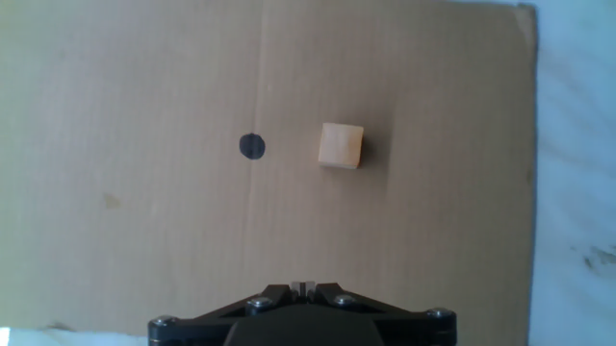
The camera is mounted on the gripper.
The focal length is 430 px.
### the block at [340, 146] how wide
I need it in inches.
About 1.2 in, judging by the image.

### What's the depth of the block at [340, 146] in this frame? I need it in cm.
The depth is 32.2 cm.

